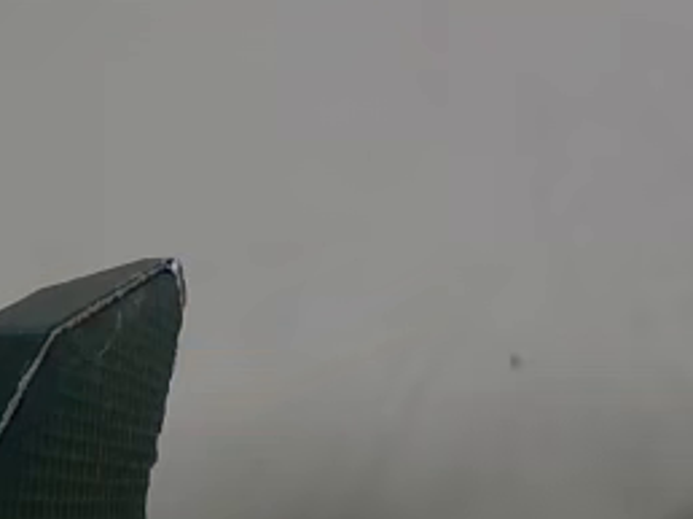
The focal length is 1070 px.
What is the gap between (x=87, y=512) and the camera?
0.269 ft

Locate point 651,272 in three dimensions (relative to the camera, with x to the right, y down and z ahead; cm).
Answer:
(5.7, 0.3, 19.4)

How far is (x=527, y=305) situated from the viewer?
19.4 centimetres

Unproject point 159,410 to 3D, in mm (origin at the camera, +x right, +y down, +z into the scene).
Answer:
(-17, 14, 102)

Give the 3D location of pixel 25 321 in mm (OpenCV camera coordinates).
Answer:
(-24, 5, 83)

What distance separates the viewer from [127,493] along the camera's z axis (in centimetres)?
9.2

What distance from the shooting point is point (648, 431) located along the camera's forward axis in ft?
0.559

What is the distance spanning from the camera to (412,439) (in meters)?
0.176

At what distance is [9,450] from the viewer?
70 millimetres

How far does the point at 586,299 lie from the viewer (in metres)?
0.192

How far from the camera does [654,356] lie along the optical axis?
0.181 metres

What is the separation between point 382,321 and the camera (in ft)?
0.640
